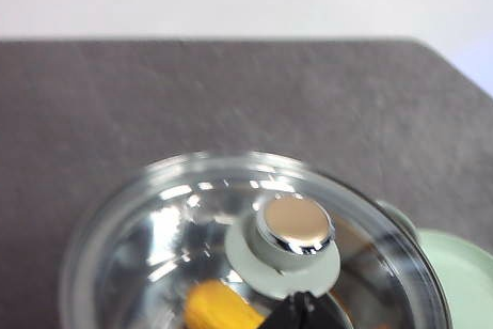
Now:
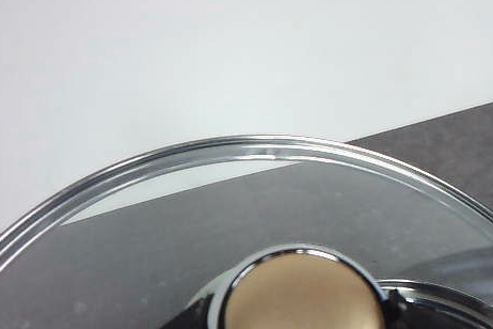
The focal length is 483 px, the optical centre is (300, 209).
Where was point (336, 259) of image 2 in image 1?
moved
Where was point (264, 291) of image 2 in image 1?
moved
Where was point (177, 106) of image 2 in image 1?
out of view
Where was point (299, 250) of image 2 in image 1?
moved
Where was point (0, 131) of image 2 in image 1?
out of view
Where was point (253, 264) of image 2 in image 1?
moved
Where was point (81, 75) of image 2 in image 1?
out of view
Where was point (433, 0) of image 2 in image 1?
out of view
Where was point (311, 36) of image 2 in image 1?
out of view
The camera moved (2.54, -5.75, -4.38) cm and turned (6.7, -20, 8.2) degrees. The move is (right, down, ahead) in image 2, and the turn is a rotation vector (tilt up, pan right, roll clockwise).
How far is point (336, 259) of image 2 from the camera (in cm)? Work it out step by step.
In image 1: it moved, so can't triangulate
Depth by eye ≈ 11.6 cm
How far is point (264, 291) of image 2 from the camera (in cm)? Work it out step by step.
In image 1: it moved, so can't triangulate
Depth by eye ≈ 10.9 cm
